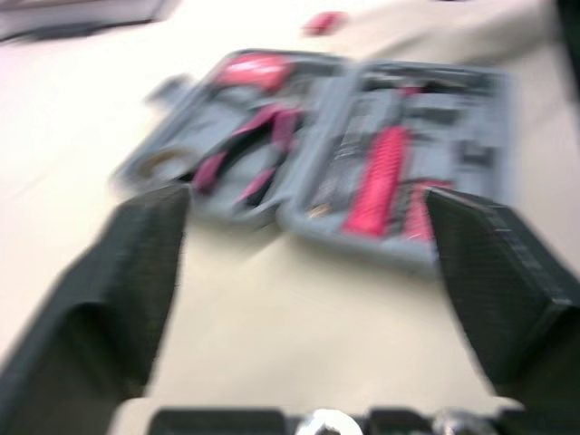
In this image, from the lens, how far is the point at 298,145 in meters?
0.26

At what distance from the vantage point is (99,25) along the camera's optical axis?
1.745ft

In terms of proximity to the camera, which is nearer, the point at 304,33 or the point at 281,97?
the point at 281,97

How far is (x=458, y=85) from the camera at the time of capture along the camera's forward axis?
292mm

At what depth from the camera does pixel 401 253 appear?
17.8cm

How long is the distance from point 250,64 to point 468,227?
0.30 metres

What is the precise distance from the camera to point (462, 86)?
29.1 cm

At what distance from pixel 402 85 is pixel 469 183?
122 millimetres

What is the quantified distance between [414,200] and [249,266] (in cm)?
10.3

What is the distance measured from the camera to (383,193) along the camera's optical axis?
0.21 meters

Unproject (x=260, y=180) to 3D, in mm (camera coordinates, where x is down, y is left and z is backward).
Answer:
(-24, 20, -238)

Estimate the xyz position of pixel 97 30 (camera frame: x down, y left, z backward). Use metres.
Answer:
(-0.289, 0.300, -0.548)

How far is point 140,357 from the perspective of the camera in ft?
0.22

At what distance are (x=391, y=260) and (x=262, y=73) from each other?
0.717 feet

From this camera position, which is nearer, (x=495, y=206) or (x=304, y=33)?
(x=495, y=206)

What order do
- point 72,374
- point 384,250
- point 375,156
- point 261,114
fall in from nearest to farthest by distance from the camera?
point 72,374 → point 384,250 → point 375,156 → point 261,114

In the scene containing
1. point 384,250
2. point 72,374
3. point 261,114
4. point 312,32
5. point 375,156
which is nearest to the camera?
point 72,374

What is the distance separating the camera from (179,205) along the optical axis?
3.64 inches

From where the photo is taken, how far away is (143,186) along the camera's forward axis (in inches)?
10.01

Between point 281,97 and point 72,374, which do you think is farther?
point 281,97

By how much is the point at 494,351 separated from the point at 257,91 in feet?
0.94

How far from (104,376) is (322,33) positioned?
45.2 centimetres

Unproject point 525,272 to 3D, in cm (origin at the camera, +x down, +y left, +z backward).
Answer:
(1.0, -4.0, -6.0)
